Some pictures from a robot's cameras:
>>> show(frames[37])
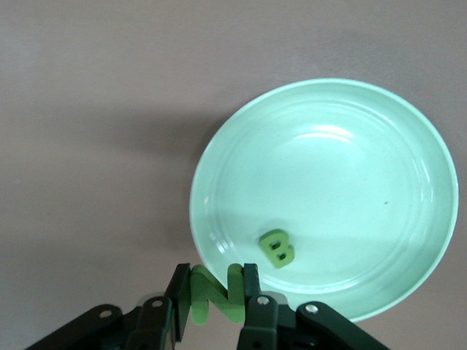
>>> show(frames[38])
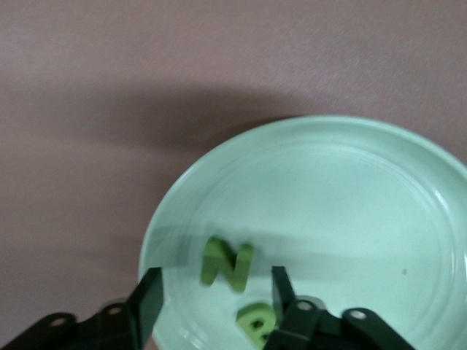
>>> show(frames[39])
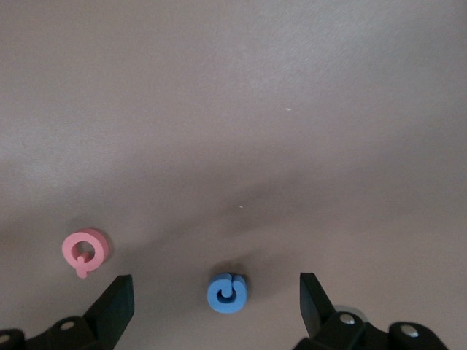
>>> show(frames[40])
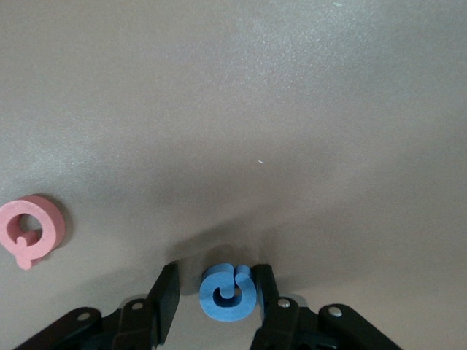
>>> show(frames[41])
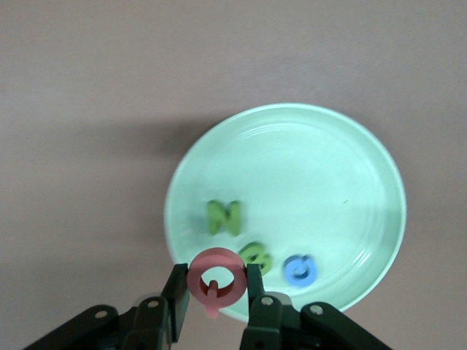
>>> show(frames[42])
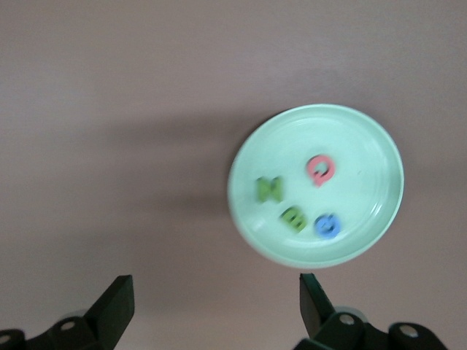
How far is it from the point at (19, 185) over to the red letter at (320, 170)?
Approximately 396mm
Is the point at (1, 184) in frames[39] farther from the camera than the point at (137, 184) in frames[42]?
Nope
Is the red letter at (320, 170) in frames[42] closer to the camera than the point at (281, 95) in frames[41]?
Nope
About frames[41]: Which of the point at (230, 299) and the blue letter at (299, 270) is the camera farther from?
The blue letter at (299, 270)
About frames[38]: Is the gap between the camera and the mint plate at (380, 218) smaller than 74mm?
Nope
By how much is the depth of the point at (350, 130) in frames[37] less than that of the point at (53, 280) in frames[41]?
67mm
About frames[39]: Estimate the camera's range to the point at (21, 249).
Approximately 223mm
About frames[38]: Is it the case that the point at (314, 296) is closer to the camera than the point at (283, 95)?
Nope
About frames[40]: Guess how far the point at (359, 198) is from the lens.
Approximately 143mm
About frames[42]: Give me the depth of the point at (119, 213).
Approximately 377mm
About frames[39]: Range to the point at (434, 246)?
Approximately 215mm
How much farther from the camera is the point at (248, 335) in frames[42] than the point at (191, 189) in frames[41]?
170mm
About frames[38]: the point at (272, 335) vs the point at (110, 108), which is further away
The point at (110, 108)
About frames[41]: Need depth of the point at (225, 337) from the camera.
Approximately 292mm
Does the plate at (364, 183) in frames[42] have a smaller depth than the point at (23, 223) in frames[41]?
Nope
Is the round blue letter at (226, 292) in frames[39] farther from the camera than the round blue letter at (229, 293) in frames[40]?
Yep
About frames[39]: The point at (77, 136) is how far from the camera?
Approximately 204mm
